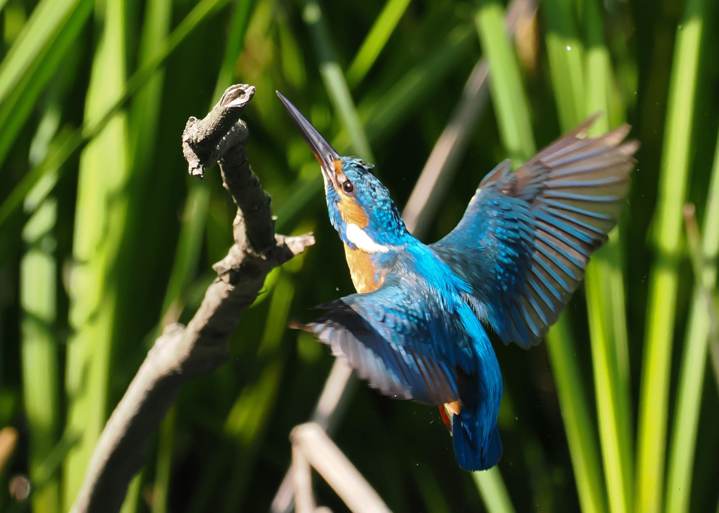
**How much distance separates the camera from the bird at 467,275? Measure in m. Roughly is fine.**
0.45

